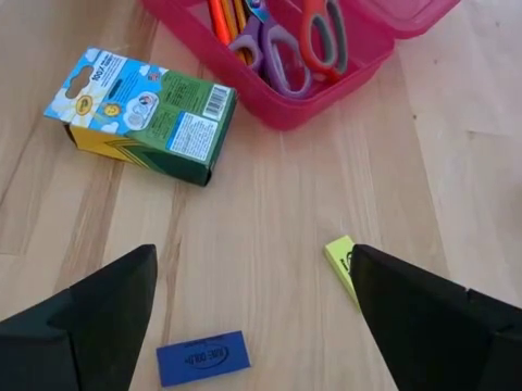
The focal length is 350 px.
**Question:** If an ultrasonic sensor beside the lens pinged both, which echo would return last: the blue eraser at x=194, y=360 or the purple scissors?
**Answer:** the purple scissors

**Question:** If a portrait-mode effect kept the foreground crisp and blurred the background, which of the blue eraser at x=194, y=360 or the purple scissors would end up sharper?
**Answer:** the blue eraser

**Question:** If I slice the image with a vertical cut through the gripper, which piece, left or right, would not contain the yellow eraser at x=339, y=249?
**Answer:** left

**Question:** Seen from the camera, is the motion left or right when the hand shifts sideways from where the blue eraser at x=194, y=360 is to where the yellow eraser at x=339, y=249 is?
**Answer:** right

